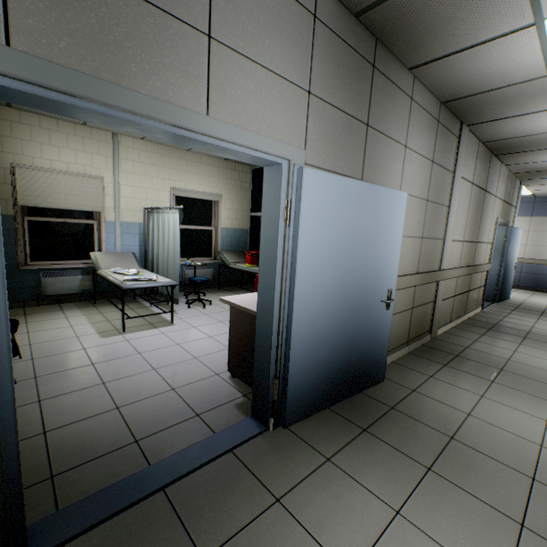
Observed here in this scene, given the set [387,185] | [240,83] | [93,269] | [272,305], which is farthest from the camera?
[93,269]

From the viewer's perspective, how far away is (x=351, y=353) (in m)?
2.70

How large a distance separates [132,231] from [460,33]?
5925mm

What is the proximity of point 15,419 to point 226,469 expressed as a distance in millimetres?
1268

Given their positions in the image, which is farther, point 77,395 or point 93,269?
point 93,269

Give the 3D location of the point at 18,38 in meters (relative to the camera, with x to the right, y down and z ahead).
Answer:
(-0.94, -0.86, 1.03)

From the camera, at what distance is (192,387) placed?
9.31 ft

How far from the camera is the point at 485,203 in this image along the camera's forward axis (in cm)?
582

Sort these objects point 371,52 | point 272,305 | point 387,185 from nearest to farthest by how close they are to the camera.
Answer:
1. point 272,305
2. point 371,52
3. point 387,185

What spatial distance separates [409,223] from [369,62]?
1.80m

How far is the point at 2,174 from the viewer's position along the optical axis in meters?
4.57

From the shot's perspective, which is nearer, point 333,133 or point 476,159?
point 333,133

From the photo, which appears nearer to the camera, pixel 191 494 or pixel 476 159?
pixel 191 494

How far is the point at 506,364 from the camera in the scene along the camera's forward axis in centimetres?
388

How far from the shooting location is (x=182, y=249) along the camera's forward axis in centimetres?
698

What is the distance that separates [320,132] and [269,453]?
243 centimetres

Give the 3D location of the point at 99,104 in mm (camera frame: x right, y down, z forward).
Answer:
(-755, -731, 1225)

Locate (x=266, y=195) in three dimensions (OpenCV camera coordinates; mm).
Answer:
(-51, -581, 2128)

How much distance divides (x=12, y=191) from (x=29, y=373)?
3501mm

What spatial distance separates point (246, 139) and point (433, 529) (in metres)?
2.49

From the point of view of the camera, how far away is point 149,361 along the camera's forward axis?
3327 mm

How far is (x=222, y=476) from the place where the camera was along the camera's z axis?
1.85 metres

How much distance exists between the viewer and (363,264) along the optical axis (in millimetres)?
2594
